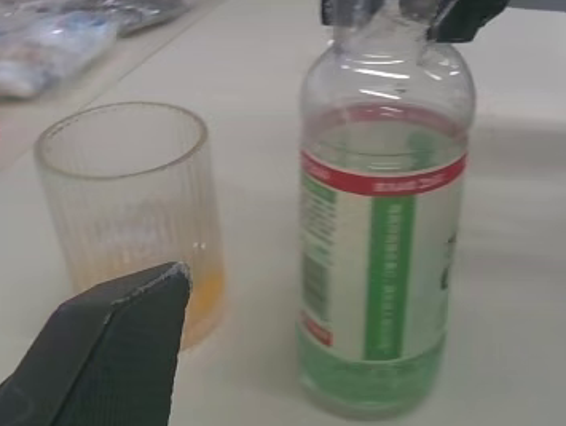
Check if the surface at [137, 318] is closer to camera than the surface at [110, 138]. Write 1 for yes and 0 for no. 1
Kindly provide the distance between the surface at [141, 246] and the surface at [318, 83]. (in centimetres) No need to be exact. The segment joining the surface at [141, 246] and the surface at [318, 83] has a length of 10 centimeters.
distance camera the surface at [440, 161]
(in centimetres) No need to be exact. Measured from the camera, the surface at [440, 161] is 20 centimeters away.
